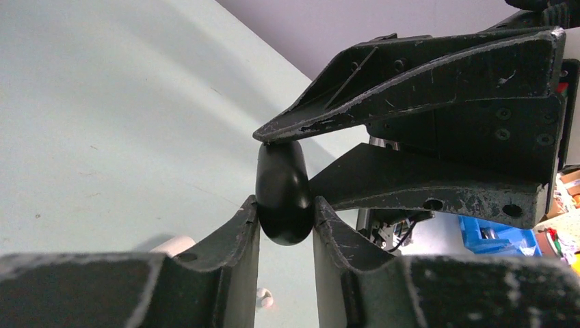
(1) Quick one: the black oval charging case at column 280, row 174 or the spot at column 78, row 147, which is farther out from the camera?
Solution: the spot at column 78, row 147
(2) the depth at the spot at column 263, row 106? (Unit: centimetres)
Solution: 62.0 centimetres
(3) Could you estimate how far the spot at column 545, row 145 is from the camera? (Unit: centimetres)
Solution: 11.9 centimetres
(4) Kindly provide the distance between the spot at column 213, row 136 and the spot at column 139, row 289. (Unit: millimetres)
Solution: 499 millimetres
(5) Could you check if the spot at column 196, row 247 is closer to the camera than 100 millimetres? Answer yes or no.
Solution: yes
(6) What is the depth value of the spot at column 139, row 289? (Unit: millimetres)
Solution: 33 millimetres
